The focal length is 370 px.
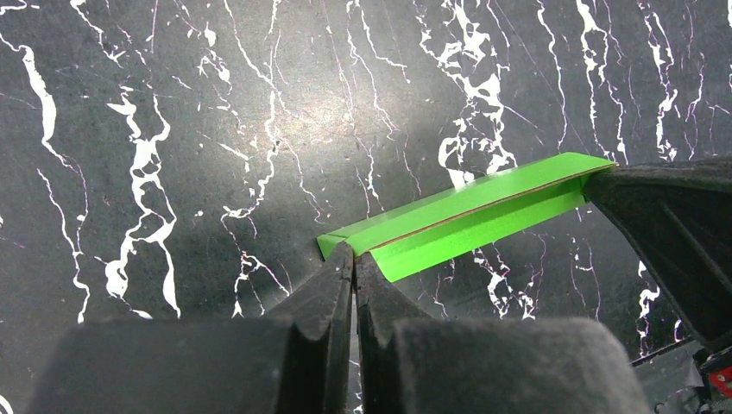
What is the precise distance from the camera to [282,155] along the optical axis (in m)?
0.226

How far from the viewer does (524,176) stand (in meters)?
0.173

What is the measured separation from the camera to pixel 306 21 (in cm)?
22.4

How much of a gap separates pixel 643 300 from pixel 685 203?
217 mm

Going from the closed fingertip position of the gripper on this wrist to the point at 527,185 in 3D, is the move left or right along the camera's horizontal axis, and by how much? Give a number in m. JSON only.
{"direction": "right", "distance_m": 0.077}

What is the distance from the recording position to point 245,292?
0.225m

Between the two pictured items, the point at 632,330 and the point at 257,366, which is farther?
the point at 632,330

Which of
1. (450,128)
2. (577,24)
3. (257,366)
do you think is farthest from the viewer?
(577,24)

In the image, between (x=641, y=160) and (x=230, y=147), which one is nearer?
(x=230, y=147)

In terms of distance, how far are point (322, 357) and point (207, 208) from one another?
0.192 m

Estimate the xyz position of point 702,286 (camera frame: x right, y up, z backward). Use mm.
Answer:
(129, -29, -139)

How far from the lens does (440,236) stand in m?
0.163

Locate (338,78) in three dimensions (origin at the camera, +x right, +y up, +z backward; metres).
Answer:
(-0.013, 0.082, -0.231)

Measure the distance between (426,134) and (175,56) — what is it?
0.157 m

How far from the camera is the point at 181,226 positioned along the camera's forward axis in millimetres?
214

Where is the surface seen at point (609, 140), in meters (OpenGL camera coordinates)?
(0.193, 0.054, -0.285)

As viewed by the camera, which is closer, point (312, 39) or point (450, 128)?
point (312, 39)

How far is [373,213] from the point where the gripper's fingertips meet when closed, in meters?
0.095

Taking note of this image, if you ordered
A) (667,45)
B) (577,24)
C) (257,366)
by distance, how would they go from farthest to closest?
(667,45) → (577,24) → (257,366)

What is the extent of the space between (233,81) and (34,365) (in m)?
0.190

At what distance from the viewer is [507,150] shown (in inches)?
10.37

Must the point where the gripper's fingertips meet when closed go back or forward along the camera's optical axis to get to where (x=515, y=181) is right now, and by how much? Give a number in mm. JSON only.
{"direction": "forward", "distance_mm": 20}

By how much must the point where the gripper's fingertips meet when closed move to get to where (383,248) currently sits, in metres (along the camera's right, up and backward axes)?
(0.012, 0.002, -0.005)

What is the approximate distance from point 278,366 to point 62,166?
0.748 feet

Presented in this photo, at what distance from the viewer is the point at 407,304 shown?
0.088 metres

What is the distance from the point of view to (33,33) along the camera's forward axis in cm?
19.1

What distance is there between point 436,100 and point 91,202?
215 mm
